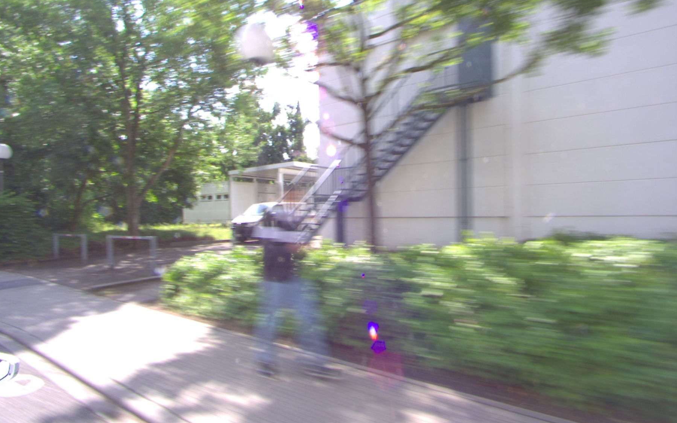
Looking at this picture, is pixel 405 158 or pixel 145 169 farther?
pixel 145 169

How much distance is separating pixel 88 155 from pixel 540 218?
16.1m

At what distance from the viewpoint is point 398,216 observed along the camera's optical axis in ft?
36.7

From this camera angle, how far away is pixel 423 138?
10.6m

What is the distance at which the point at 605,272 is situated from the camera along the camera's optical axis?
13.5ft

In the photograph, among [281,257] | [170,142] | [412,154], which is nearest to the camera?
[281,257]

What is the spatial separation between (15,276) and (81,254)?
4.26 m

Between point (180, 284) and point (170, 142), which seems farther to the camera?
point (170, 142)

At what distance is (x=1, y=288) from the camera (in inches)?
312

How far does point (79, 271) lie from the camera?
9955 millimetres

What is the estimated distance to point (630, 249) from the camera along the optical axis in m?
4.96

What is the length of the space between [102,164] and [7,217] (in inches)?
265

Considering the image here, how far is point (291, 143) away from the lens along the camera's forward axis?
53.1 meters

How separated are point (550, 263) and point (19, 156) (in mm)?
19449

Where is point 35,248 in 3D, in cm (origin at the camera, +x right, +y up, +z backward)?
(-986, -117, -1228)

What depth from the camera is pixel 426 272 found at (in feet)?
13.6

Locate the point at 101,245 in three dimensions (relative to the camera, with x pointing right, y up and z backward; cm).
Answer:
(-897, -125, -1422)

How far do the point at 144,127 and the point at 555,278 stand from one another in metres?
16.0

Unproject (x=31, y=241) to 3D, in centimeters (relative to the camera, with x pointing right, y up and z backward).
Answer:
(-1009, -94, -1241)

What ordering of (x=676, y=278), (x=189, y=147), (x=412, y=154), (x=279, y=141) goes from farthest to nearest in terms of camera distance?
(x=279, y=141) > (x=189, y=147) > (x=412, y=154) > (x=676, y=278)

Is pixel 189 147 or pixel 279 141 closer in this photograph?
pixel 189 147

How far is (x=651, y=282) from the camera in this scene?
133 inches

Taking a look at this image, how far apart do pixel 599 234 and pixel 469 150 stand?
344cm
